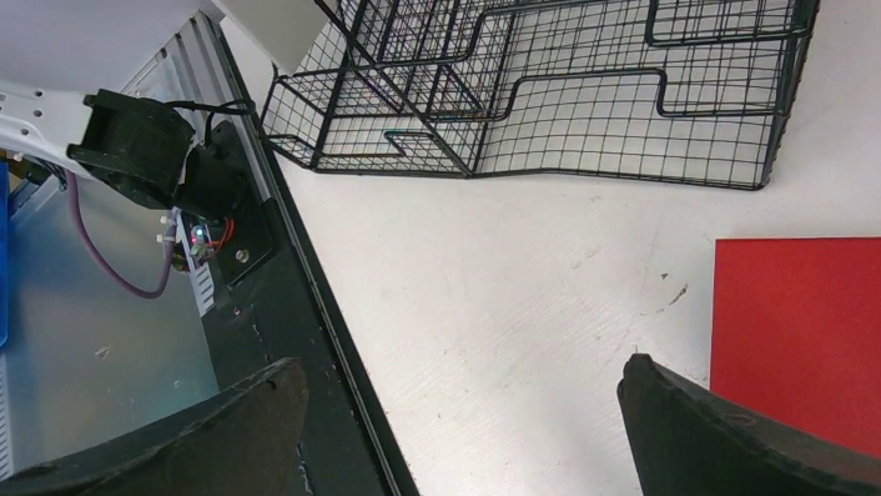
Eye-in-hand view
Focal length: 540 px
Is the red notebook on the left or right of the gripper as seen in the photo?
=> Right
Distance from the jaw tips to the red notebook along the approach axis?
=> About 10.0 centimeters
